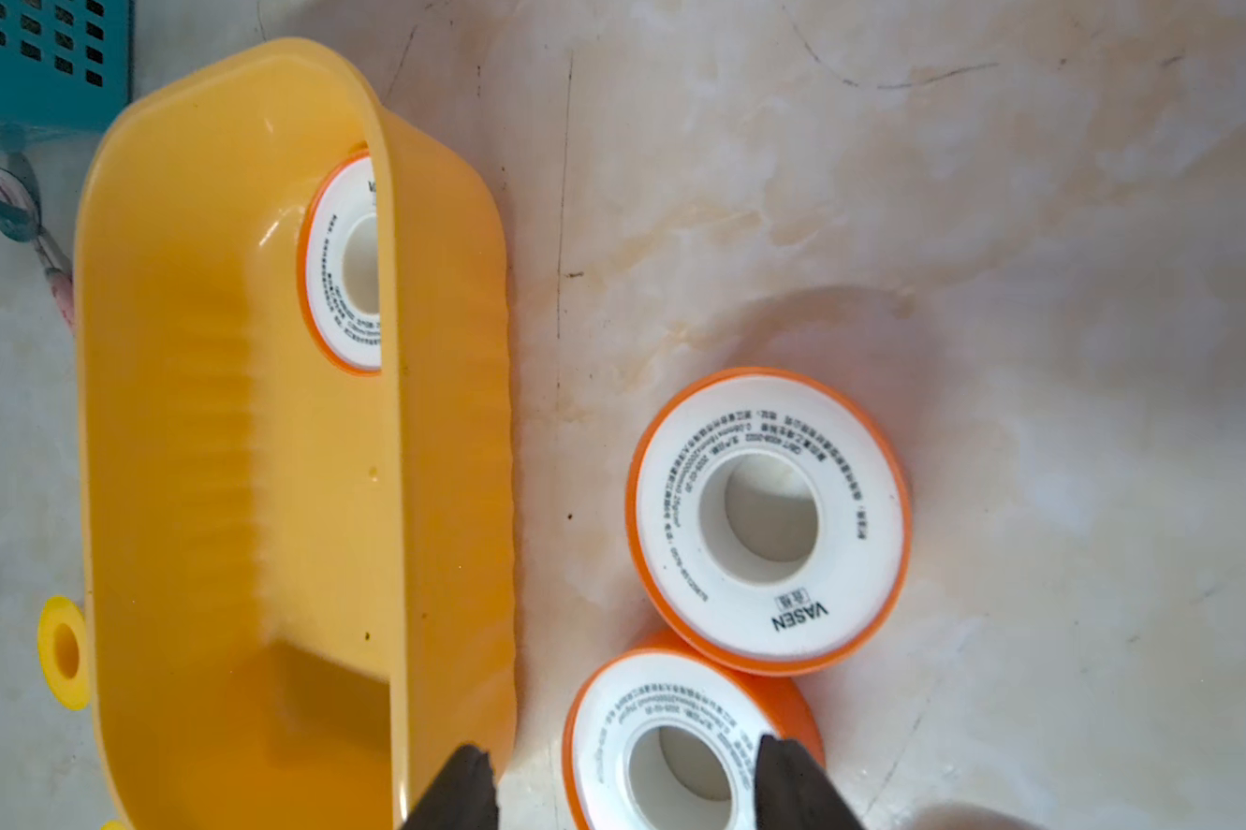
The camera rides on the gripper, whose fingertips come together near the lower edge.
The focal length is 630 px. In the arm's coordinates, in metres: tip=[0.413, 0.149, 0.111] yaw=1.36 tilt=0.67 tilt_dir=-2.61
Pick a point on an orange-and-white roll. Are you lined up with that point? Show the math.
Orange-and-white roll: pixel (670, 793)
Spot straight below the gripper: (766, 640)
Gap right in the image ≈ -0.033 m
Gap up in the image ≈ -0.051 m
Image right, in the arm's axes = (cos(yaw), sin(yaw)) = (cos(1.36), sin(1.36)) = (0.209, 0.978)
Image up, in the arm's axes = (-sin(yaw), cos(yaw)) = (-0.978, 0.209)
Move = gap right · image right + gap up · image up = -0.033 · (0.209, 0.978) + (-0.051) · (-0.978, 0.209) = (0.043, -0.043) m
Target = tip + move = (0.413, 0.149) + (0.043, -0.043) = (0.456, 0.106) m
Distance to move = √(0.043² + (-0.043)²) = 0.061 m
Lined up (within 0.02 m)? 0.061 ≥ 0.02, so no
